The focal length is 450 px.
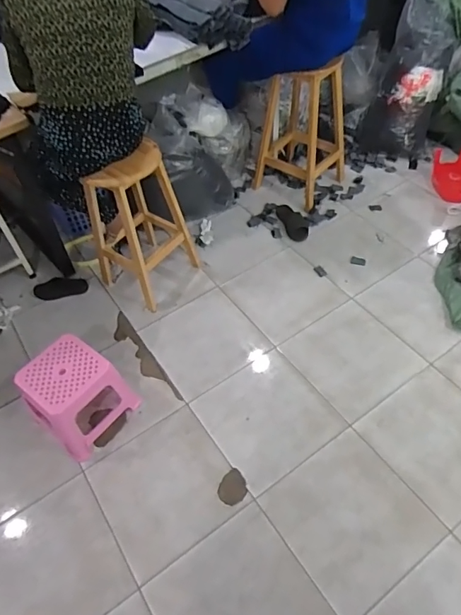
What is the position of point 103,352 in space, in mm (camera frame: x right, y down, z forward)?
(-489, 173, 1720)

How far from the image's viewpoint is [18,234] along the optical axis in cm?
213.9

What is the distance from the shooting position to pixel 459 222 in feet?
6.845

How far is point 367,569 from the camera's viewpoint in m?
1.243

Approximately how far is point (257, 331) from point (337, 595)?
0.878m

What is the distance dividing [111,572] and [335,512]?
0.663 metres

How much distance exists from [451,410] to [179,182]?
1.398 meters

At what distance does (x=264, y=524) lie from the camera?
4.331 feet

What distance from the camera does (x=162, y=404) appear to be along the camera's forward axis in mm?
1581

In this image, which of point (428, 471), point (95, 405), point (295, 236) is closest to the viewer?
point (428, 471)

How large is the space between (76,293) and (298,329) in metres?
0.975

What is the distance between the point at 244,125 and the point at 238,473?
1.623m

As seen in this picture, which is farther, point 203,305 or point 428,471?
point 203,305

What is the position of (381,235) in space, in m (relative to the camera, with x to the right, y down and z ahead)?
(0.688, -0.327, 2.034)

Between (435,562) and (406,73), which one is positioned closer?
(435,562)

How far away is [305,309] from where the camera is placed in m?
1.805

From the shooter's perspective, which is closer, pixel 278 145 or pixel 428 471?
pixel 428 471

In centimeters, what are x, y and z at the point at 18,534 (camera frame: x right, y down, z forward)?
(-63.6, 68.3, 134.1)

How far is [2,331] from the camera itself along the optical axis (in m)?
1.826

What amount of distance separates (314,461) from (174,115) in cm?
153.4

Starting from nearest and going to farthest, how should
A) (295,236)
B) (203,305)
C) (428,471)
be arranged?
(428,471)
(203,305)
(295,236)

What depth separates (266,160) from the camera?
2.199 meters

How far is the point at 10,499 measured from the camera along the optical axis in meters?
1.388
